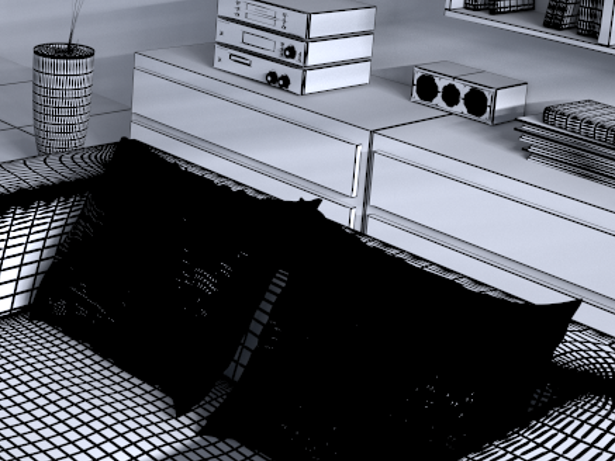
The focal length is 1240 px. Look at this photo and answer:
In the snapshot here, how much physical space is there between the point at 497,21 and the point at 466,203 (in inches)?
22.2

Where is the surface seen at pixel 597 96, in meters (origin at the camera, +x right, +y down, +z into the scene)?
(0.87, -0.40, 3.74)

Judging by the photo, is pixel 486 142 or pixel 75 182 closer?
pixel 75 182

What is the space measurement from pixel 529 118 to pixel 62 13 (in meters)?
2.79

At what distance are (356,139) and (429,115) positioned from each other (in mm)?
304

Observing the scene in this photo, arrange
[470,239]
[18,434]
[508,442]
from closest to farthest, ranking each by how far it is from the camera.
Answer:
1. [508,442]
2. [18,434]
3. [470,239]

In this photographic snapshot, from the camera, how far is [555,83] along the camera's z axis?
12.6 ft

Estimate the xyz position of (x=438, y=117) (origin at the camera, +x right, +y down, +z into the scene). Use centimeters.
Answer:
(41, -35, 389)

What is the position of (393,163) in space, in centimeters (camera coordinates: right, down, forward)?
(25, -19, 360)

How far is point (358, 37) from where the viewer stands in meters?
4.07

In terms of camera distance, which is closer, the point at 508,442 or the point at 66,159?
the point at 508,442

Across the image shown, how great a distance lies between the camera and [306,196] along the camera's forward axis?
388 cm

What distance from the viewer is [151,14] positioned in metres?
5.15

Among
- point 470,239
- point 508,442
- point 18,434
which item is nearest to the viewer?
point 508,442

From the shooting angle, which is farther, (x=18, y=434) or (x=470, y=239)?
(x=470, y=239)

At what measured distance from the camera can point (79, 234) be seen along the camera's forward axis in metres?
2.56

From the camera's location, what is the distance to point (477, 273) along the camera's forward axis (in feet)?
11.4

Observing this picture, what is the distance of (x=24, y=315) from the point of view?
8.78 feet

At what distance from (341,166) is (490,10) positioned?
0.65m

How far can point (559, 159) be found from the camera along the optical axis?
344 cm

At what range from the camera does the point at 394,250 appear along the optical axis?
98.4 inches

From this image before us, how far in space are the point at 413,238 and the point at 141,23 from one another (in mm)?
2090

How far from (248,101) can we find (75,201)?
1.38 metres
